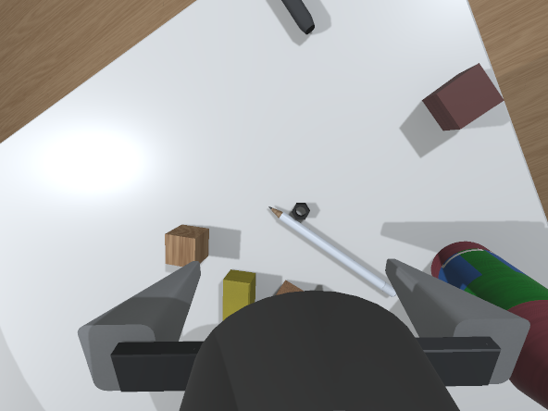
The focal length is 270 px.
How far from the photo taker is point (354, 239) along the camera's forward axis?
22.1 cm

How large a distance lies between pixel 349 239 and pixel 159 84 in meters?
0.202

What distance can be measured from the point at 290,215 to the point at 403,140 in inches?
4.07

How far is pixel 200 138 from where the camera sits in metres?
0.226

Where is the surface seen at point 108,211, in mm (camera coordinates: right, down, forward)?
(-159, 6, 260)

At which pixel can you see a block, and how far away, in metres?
(238,291), 0.228 metres

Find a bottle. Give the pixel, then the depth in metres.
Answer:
[530,302], 0.129 metres

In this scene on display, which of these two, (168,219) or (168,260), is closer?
(168,260)

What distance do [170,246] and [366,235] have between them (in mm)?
161

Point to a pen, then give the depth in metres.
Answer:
(334, 252), 0.219 metres

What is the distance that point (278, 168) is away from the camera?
0.720 feet

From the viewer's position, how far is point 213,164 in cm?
22.9

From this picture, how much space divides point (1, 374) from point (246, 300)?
0.368m

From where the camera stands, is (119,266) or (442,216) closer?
(442,216)

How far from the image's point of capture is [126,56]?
22.3 cm

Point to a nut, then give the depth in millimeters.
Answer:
(301, 216), 221 millimeters

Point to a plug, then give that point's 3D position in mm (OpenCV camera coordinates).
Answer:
(293, 5), at (13, -135, 180)

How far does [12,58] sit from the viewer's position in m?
1.254

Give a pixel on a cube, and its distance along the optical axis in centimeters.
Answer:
(186, 245), 22.1 centimeters

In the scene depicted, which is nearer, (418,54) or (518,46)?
(418,54)

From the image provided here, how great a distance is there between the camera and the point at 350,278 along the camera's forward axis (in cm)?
22.9

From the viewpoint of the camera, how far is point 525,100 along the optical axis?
2.998 ft

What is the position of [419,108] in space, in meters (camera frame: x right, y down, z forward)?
(0.104, -0.069, 0.190)
